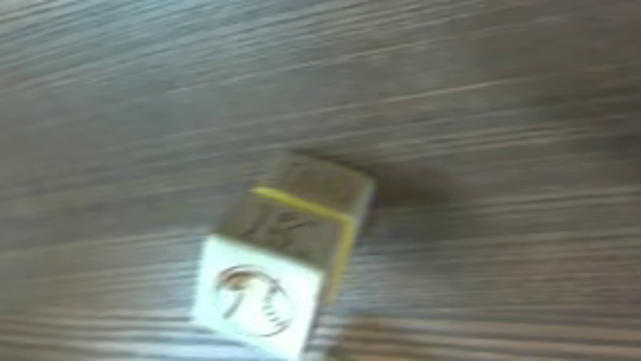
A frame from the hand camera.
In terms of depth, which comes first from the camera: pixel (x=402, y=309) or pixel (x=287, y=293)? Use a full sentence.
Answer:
Checking pixel (x=402, y=309) against pixel (x=287, y=293), the one with less depth is pixel (x=287, y=293).
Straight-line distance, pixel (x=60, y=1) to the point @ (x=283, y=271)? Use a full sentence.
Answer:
The distance of pixel (x=60, y=1) from the point @ (x=283, y=271) is about 125 mm.
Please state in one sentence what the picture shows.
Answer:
The picture shows a blurry view of a small, marked block-like object lying on a streaked, wood-like surface.
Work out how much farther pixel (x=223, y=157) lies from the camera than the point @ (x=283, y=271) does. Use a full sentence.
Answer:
The additional distance from the camera to pixel (x=223, y=157), beyond the point @ (x=283, y=271), is 60 mm.
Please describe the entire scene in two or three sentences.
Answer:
A small block-like object with a yellow band around it rests on a brownish-grey surface with a streaked, wood-like grain. Its brightly lit pale end bears a round brown marking, and dark marks appear on one of its sides. The image is blurry, and no other distinct objects are visible.
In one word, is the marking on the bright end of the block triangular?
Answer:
Round.
